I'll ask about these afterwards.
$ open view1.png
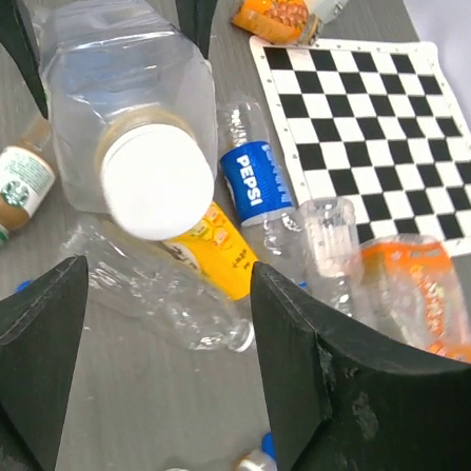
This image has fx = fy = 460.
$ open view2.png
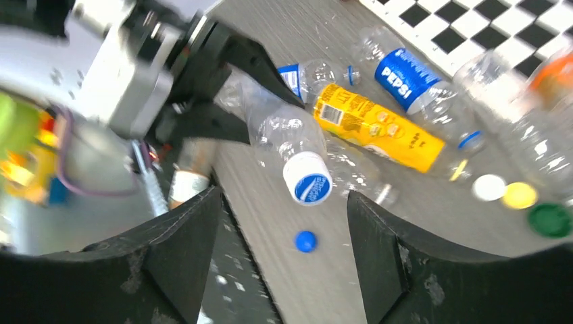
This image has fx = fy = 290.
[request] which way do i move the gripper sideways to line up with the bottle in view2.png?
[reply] right
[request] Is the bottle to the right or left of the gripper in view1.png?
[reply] left
